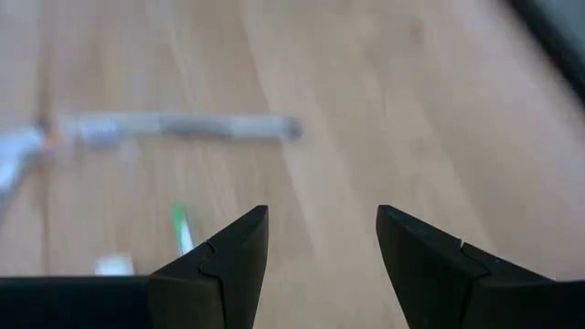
Query: What's the range from the camera to the spot at pixel 280,19? Use cm. Digits only.
Result: 30.8
Query: does the camera sit more than 3.1 centimeters from the spot at pixel 426,295
Reply YES or NO.
Result: YES
Query: Give an estimate of the distance between the spot at pixel 456,155 and the spot at pixel 426,295. Use cm. Digits only.
Result: 22.0
Query: What is the distance between the camera and the spot at pixel 456,155? Use cm. Digits only.
Result: 25.9
